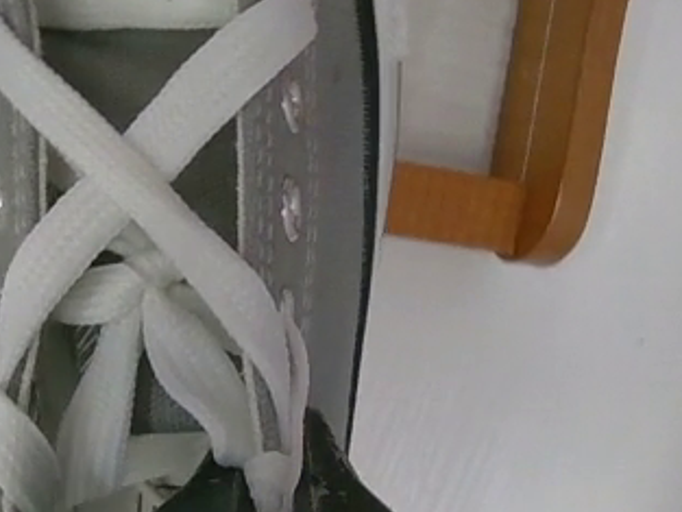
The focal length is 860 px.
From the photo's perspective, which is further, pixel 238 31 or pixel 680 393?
pixel 680 393

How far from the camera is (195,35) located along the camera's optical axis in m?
0.127

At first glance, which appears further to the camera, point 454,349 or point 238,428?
point 454,349

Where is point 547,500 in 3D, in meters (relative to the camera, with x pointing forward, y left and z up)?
(0.272, -0.066, -0.079)

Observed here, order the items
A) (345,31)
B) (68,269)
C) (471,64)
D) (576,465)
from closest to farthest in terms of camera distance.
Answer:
(68,269) → (345,31) → (471,64) → (576,465)

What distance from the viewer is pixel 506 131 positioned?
0.253m

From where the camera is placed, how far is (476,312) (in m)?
0.261

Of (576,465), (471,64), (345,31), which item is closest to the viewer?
(345,31)

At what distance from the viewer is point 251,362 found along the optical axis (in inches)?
4.54

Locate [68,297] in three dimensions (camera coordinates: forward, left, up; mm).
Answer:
(118, 38, -6)

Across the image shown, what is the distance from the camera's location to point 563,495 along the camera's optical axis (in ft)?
0.899

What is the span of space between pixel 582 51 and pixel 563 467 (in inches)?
5.07

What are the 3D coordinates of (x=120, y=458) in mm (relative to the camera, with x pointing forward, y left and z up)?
(119, 31, -29)

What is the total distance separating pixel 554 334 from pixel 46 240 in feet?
0.626

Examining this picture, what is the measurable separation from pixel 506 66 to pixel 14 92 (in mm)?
171

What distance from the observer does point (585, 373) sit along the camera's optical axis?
10.76 inches

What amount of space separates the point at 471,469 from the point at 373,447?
34 millimetres

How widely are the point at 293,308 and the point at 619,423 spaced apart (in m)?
0.187

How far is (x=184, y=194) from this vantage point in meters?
0.121

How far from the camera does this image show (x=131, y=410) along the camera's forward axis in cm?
12.2

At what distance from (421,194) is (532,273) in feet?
0.169

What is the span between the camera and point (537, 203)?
0.784 ft

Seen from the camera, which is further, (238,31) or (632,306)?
(632,306)
